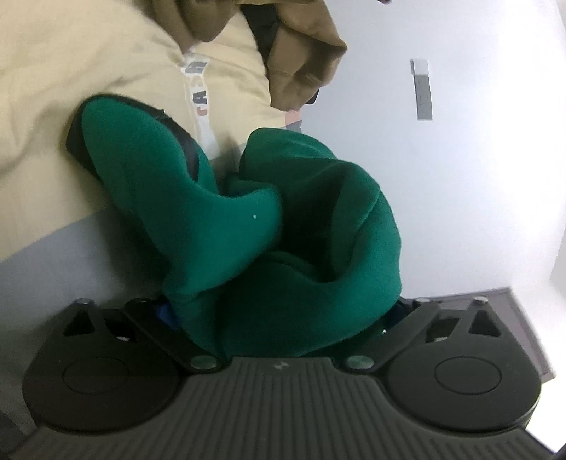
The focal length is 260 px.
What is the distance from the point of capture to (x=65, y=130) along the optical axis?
7.9cm

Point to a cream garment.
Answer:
(71, 88)

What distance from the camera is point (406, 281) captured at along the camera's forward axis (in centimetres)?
180.6

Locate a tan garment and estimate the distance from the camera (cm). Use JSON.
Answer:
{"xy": [304, 50], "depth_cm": 34.0}

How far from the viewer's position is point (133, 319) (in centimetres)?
7.8

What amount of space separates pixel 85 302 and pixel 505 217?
83.38 inches

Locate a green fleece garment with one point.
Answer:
[283,241]

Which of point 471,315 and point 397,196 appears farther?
point 397,196

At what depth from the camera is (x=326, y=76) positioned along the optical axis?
0.37m

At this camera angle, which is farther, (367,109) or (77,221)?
(367,109)

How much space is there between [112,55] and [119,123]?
5.3cm

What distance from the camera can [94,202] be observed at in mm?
101

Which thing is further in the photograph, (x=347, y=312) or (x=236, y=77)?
(x=236, y=77)

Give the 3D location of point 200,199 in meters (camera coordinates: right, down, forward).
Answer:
(-0.029, -0.009, 0.089)

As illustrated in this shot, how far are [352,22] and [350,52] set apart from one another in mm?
191

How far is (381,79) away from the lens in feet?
4.00

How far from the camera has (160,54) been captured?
0.14 meters

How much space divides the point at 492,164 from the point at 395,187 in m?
0.70

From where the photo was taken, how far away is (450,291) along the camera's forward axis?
5.793ft

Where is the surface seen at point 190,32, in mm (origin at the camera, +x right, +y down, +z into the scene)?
(-69, -144, 149)
